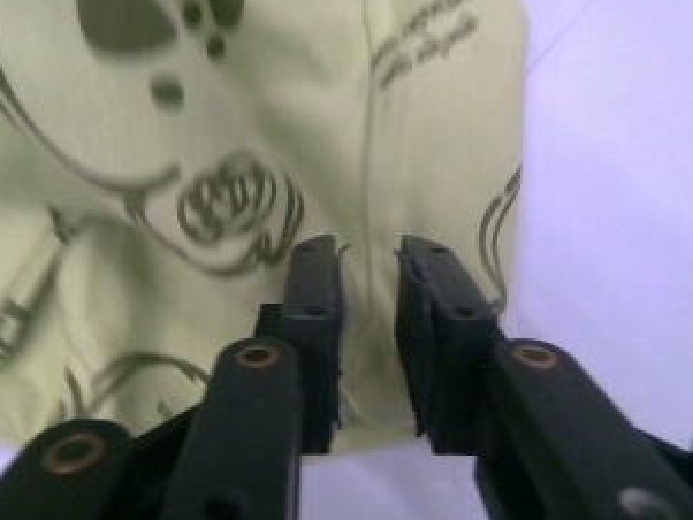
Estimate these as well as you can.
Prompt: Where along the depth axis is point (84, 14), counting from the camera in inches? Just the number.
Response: 3.9

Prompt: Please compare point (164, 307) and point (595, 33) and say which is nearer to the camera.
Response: point (164, 307)

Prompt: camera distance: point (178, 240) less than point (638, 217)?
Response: yep

